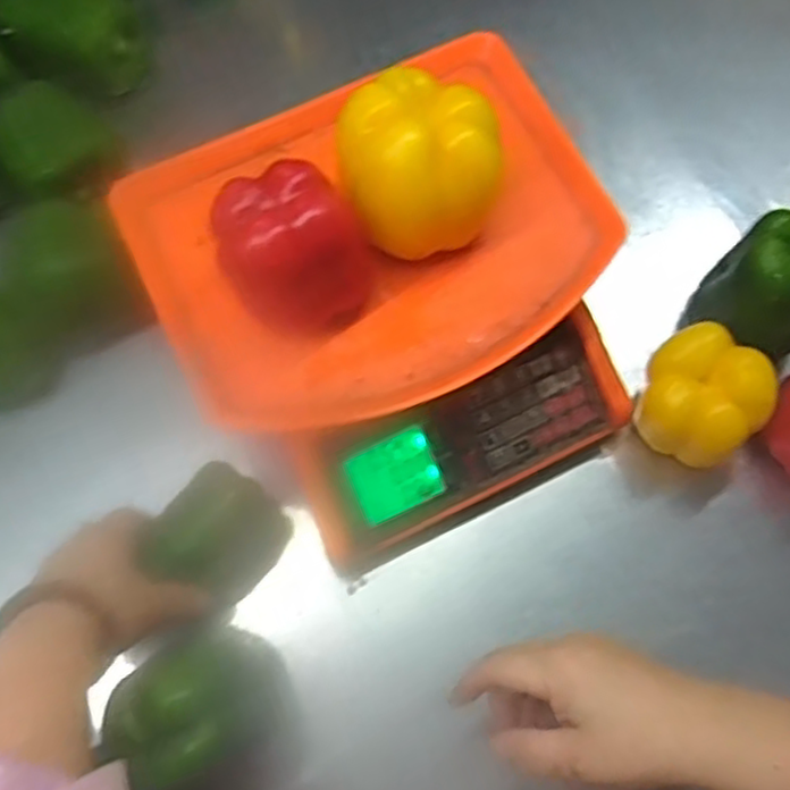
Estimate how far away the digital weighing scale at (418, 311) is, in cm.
54.5
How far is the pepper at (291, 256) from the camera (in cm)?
46.2
